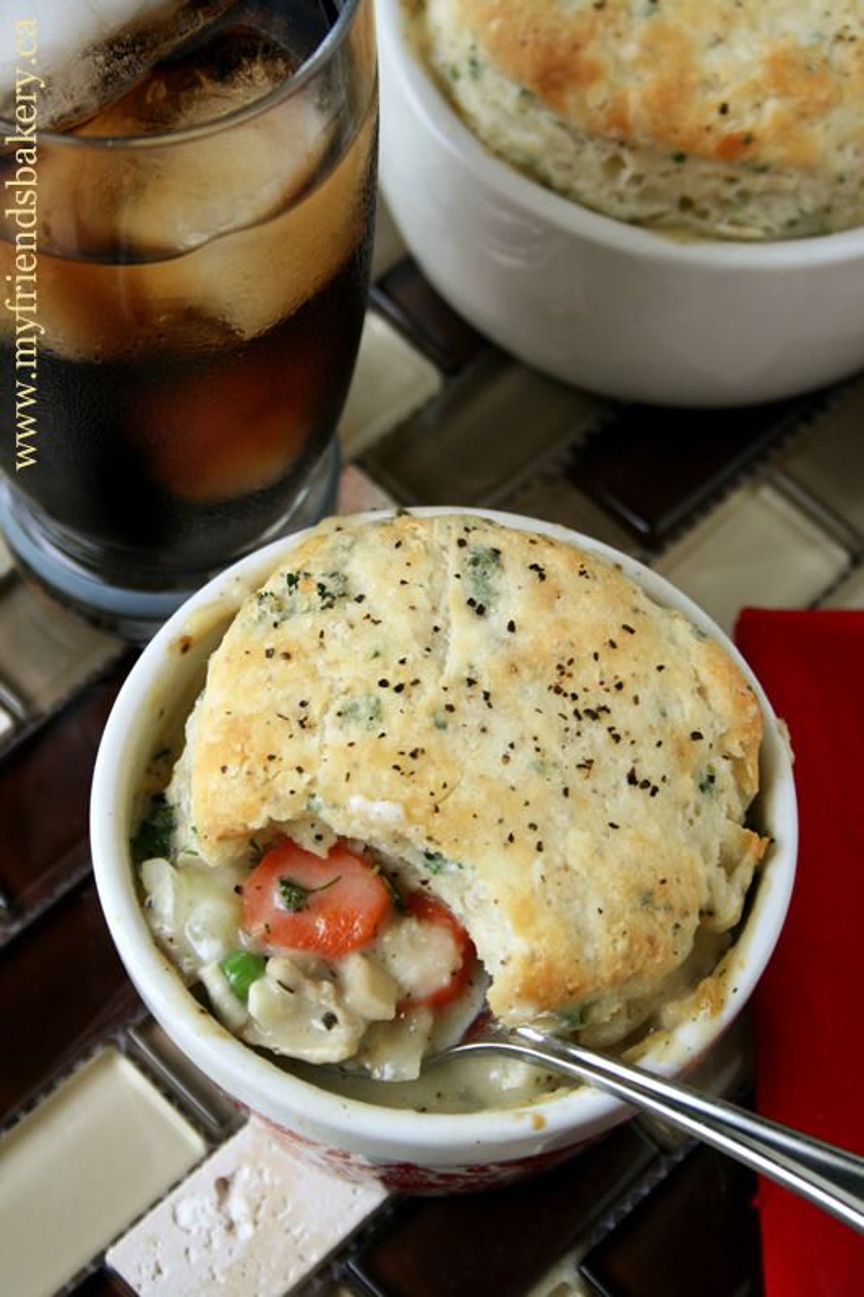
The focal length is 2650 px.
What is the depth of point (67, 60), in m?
0.399
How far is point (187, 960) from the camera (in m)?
0.403
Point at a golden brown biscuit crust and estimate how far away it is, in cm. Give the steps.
Pixel: (493, 744)
Edges: (240, 618), (751, 871)
Size in the image = √((751 − 240)² + (871 − 618)²) = 570 px
Physical size ≈ 8.6 cm
Depth = focal length × physical size ÷ size in the image = 2650 × 8.6 ÷ 570 = 40.0 cm
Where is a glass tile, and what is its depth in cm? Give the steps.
Pixel: (675, 459)
Edges: (577, 485), (808, 407)
Size in the image = √((808 − 577)² + (485 − 407)²) = 244 px
Physical size ≈ 4.8 cm
Depth = focal length × physical size ÷ size in the image = 2650 × 4.8 ÷ 244 = 52.1 cm
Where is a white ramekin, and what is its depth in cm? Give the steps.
Pixel: (320, 1108)
Edges: (96, 777), (680, 1069)
Size in the image = √((680 − 96)² + (1069 − 777)²) = 653 px
Physical size ≈ 9.8 cm
Depth = focal length × physical size ÷ size in the image = 2650 × 9.8 ÷ 653 = 39.8 cm
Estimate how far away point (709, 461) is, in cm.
52.8
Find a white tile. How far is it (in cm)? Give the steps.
Pixel: (754, 556)
Edges: (657, 568), (842, 547)
Size in the image = √((842 − 657)² + (568 − 547)²) = 186 px
Physical size ≈ 3.6 cm
Depth = focal length × physical size ÷ size in the image = 2650 × 3.6 ÷ 186 = 51.3 cm
